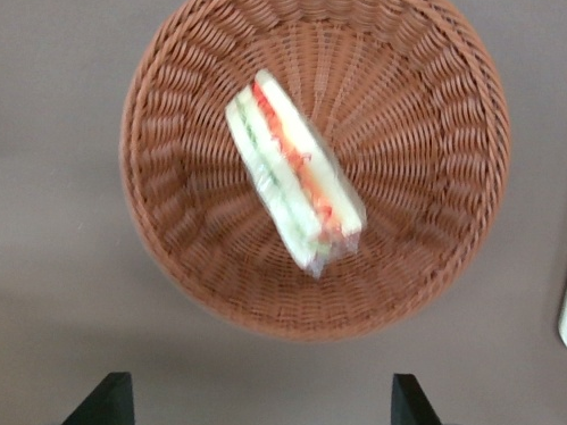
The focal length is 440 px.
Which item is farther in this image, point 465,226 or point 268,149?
point 465,226

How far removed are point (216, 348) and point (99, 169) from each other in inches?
8.11

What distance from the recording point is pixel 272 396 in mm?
461

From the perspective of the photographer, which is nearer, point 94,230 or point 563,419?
point 94,230

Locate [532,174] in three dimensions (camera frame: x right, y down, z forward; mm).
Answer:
(221, -34, 386)

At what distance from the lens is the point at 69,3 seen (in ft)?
1.181

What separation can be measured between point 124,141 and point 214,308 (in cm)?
15.1

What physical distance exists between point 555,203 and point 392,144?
0.546ft

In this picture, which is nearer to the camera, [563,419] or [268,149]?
[268,149]

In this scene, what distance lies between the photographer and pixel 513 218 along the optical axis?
0.398 meters

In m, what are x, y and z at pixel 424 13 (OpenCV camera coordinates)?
(0.095, -0.134, 0.300)

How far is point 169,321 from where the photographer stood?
0.439 m

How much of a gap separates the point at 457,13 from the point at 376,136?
106mm

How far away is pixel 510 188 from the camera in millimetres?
390

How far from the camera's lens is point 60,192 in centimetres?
40.4

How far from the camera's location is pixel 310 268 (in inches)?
10.81

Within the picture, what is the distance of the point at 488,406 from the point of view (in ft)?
1.501

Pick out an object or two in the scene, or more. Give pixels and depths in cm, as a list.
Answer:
- sandwich (294, 169): 29.0 cm
- basket (199, 109): 36.5 cm
